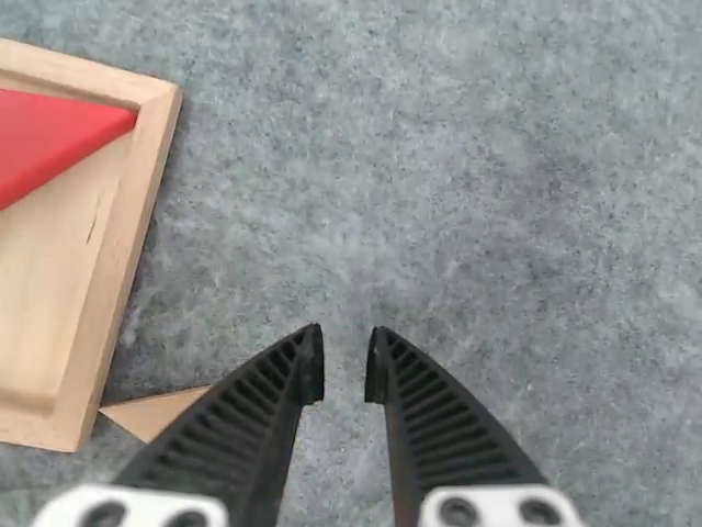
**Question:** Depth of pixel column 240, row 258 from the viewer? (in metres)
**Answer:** 0.173

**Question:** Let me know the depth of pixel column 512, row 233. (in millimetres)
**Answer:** 189

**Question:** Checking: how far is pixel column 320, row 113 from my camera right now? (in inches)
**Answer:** 7.3

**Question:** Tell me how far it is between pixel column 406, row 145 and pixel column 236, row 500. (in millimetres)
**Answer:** 142

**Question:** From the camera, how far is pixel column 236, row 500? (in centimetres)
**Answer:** 7.7

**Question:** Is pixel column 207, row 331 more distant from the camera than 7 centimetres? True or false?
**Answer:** true

